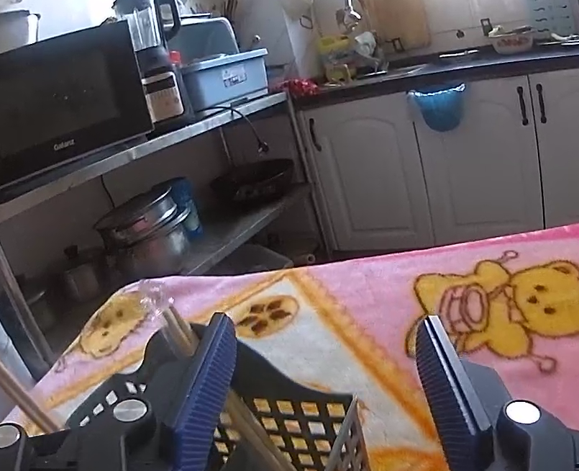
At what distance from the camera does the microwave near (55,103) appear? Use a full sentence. The camera sees the microwave near (55,103) at a depth of 77 centimeters.
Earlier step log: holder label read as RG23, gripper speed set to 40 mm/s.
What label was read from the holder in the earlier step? The holder's label was read as RG23.
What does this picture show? A robot gripper's dark, ridged fingers are in front of a dark perforated holder with sticks in it, on a pink cloth with yellow bear designs, with kitchen shelves and white cabinets behind.
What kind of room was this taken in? It looks like a kitchen.
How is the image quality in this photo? The picture is somewhat soft and grainy, with dim areas under the shelves.
